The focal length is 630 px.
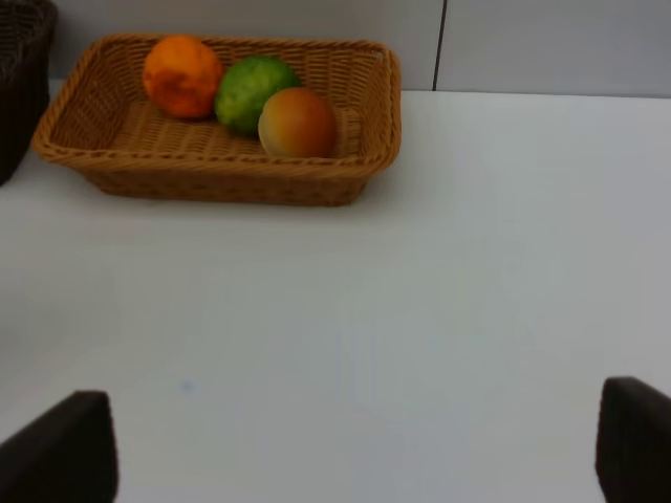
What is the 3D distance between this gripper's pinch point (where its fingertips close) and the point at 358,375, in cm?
32.4

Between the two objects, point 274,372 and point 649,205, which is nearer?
point 274,372

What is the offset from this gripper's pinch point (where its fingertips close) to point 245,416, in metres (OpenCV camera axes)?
(-0.063, 0.075, 0.298)

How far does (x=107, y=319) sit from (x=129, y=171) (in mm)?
118

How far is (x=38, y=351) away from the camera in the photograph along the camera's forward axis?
45.4 cm

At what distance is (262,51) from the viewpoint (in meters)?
0.62

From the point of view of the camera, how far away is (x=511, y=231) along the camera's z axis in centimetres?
53.7

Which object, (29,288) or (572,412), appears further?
(29,288)

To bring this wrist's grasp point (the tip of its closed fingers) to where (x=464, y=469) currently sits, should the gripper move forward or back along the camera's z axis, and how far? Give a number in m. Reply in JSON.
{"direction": "forward", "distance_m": 0.273}

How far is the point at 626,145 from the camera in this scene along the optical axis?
617 mm

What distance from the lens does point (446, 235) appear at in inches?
21.02

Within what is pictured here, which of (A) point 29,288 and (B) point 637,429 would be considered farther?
(A) point 29,288

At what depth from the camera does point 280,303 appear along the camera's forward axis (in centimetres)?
48.4

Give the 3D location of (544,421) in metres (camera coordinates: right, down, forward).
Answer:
(0.137, 0.108, 0.415)

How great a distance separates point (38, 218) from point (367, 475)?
0.36 metres

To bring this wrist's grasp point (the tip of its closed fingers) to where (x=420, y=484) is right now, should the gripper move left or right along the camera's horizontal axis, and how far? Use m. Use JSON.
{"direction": "right", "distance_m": 0.048}

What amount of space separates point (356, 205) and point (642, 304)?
24.0 cm

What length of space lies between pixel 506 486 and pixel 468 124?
376 mm

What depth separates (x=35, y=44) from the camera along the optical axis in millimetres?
554

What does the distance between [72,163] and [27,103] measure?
0.12 metres

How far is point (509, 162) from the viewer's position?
23.60 inches

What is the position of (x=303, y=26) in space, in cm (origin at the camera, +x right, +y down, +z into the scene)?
(-3.1, -22.9, 63.5)

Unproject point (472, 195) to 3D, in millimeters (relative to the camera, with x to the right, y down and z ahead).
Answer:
(124, -54, 568)

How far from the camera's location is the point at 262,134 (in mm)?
538

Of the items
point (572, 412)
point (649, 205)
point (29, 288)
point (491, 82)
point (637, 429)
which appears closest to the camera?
point (637, 429)

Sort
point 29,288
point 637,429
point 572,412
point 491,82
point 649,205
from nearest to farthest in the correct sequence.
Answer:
point 637,429 → point 572,412 → point 29,288 → point 649,205 → point 491,82

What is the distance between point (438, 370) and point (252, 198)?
8.72 inches
